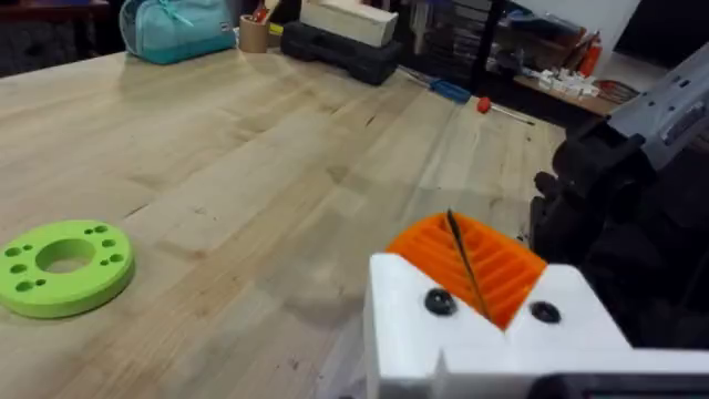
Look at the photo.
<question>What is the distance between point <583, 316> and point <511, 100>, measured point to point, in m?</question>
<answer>approx. 1.779 m</answer>
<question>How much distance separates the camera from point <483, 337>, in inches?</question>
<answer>approx. 4.0 in</answer>
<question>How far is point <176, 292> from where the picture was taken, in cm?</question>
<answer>approx. 32.1 cm</answer>
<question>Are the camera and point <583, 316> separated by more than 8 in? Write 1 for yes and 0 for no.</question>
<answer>0</answer>
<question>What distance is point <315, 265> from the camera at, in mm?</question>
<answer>approx. 379 mm</answer>
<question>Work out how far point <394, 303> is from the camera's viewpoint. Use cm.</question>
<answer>approx. 10.9 cm</answer>
